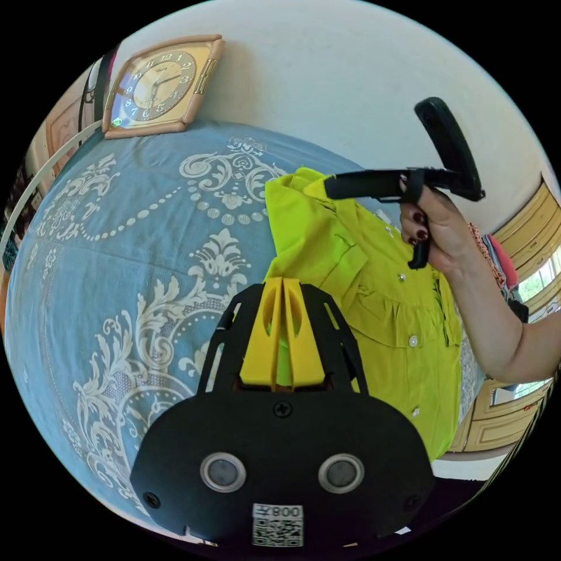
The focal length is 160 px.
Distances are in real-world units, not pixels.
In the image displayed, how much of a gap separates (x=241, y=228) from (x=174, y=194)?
150 millimetres

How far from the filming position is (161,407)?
0.121 metres

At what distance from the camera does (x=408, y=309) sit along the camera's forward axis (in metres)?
0.300

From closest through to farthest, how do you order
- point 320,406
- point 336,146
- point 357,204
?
point 320,406
point 357,204
point 336,146

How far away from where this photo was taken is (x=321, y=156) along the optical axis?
0.463 m

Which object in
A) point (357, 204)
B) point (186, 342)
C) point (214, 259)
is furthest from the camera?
point (357, 204)

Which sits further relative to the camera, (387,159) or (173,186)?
(387,159)

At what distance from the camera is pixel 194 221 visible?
225mm

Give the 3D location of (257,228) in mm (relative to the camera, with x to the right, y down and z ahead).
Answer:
(-42, -94, 258)

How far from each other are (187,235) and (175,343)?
0.151m

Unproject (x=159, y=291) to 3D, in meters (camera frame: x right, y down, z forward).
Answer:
(-0.154, 0.007, 0.171)

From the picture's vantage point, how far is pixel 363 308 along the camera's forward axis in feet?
0.848

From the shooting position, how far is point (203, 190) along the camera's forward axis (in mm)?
253

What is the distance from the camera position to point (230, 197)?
266 millimetres

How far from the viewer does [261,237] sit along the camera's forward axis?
253 millimetres

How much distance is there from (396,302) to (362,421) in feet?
1.077

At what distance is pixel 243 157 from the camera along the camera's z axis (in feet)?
1.085

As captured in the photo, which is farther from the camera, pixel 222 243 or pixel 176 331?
pixel 222 243

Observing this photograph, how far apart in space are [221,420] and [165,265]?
0.211m

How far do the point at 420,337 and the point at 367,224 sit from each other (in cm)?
30.1

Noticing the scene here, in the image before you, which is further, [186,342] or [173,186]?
[173,186]

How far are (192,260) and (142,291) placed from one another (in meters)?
0.079

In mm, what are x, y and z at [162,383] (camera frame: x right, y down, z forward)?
(-135, 109, 133)
